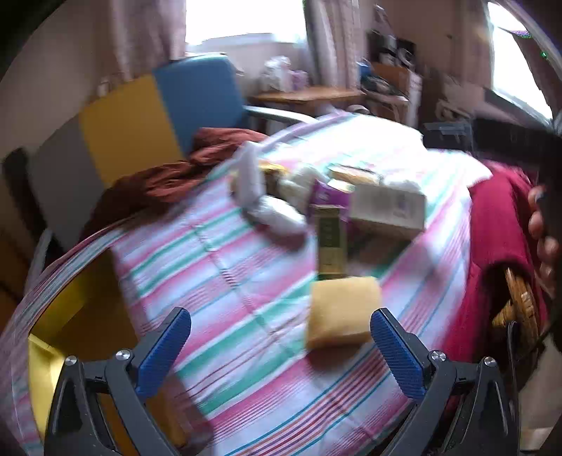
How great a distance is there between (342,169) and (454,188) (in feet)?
0.779

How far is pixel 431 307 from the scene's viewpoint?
0.600 ft

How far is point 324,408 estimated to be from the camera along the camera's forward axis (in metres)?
0.141

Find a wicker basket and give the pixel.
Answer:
(520,302)

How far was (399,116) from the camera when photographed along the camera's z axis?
156.9 cm

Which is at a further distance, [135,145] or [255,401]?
[135,145]

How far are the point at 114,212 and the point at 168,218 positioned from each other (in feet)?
0.532

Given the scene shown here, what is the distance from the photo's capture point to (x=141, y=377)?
56mm

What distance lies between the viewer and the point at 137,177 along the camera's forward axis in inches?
13.69

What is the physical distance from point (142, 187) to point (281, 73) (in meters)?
1.115

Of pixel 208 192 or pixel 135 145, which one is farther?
pixel 135 145

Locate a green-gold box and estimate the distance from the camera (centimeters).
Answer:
[327,241], 22.5 centimeters

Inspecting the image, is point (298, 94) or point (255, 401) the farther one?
point (298, 94)

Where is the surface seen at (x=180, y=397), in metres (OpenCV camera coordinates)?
(-0.097, 0.149, 0.157)

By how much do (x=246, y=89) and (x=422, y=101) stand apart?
2.041m

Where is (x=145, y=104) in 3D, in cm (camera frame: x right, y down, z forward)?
(-56.7, -59.7, 63.3)

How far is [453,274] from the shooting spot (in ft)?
0.659

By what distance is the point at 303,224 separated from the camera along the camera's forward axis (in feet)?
0.887

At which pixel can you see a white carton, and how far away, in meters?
(388, 207), 0.225 meters

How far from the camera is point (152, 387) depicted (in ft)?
0.203

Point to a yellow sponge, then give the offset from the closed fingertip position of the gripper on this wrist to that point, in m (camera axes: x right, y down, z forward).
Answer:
[341,310], offset (0.050, 0.017, 0.032)
